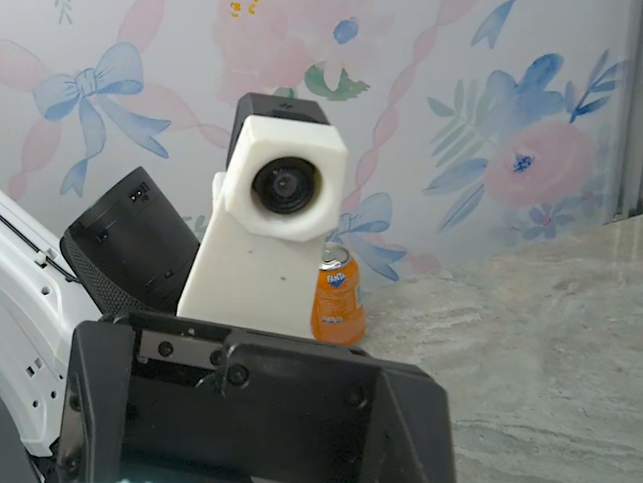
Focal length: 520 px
1. Measured from the camera, is pixel (304, 344) farther than pixel (555, 435)? Answer yes or no.
No.
2. Give the depth of pixel (422, 242) relative to the camera. I need it in centimetres. Leave out the unit.
89.1
3. the depth at pixel (40, 293)? I need it in centimetres. Leave out the unit.
30.1
4. Report the depth value at pixel (548, 214). I need it in centimetres. Leave out the unit.
93.7
5. Now determine: pixel (496, 285) or pixel (264, 368), which is farther from the camera?
pixel (496, 285)
6. Based on this photo, what's the distance between pixel (264, 368) and pixel (304, 344)? I need it in centimetres. Leave out the unit.
2.0
7. distance pixel (555, 435) and pixel (548, 214)
I need it in centimetres. Leave out the unit.
39.6
